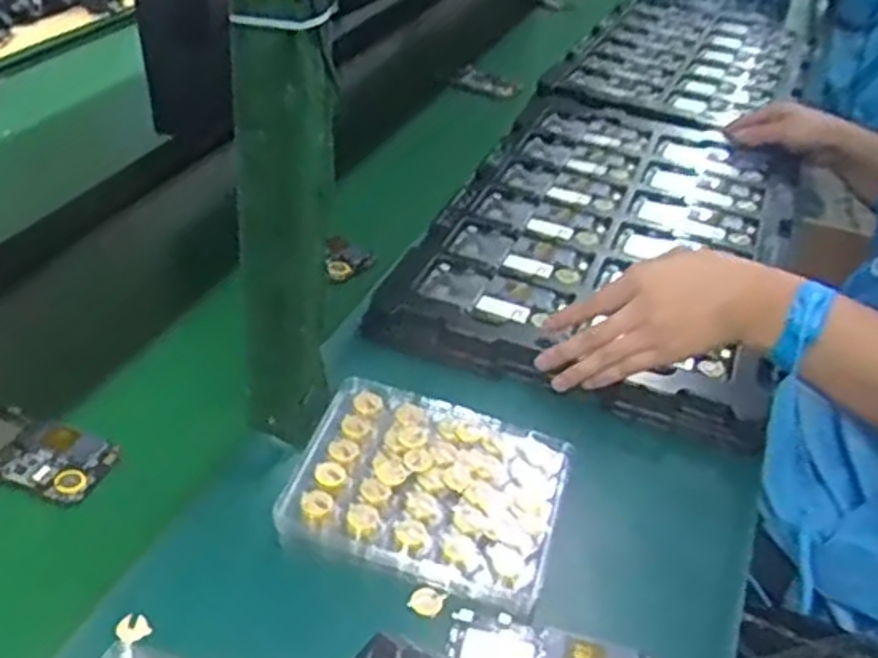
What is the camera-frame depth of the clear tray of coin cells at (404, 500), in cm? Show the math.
Edge pixels: (304, 450), (551, 534)
Physical span parallel to the image plane ≈ 17.7 cm
Apparent span = √((551 − 304)² + (534 − 450)²) = 261 px
Focal length ≈ 900 px
Distance from the camera = focal length × physical span / apparent span = 900 × 17.7 / 261 = 61.0 cm
